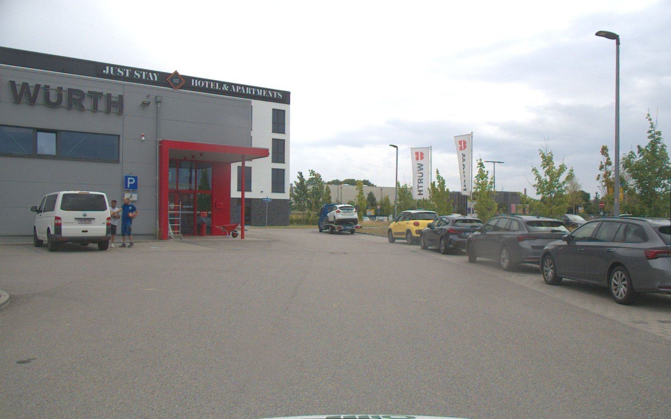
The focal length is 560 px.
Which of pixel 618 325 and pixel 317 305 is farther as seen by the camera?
pixel 317 305

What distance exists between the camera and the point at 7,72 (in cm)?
2264

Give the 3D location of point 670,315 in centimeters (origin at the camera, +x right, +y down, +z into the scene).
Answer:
(510, 162, 874)

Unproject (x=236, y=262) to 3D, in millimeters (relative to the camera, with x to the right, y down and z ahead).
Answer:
(-3067, 1562, 16496)

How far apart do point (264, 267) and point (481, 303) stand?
703 centimetres

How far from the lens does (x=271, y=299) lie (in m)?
9.87

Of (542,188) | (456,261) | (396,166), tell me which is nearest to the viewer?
(456,261)

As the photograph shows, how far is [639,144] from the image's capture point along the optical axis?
20130 mm

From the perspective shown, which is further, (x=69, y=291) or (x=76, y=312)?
(x=69, y=291)

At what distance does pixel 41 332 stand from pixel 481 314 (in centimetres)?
602

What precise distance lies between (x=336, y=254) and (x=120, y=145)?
11760 mm

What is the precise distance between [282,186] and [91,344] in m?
57.7

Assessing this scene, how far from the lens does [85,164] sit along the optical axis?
2423cm

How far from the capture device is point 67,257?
17.0m

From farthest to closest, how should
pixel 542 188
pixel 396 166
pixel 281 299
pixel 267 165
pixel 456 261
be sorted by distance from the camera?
pixel 267 165
pixel 396 166
pixel 542 188
pixel 456 261
pixel 281 299

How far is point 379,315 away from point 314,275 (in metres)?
5.32

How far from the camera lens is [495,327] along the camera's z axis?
24.8 ft

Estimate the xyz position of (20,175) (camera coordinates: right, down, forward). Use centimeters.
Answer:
(-1296, -118, 2280)

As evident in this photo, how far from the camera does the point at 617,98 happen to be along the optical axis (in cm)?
1429

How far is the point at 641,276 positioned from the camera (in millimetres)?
9436

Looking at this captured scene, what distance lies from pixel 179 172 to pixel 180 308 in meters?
23.2

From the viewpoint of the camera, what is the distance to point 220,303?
29.9ft

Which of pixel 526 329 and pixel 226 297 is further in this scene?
pixel 226 297
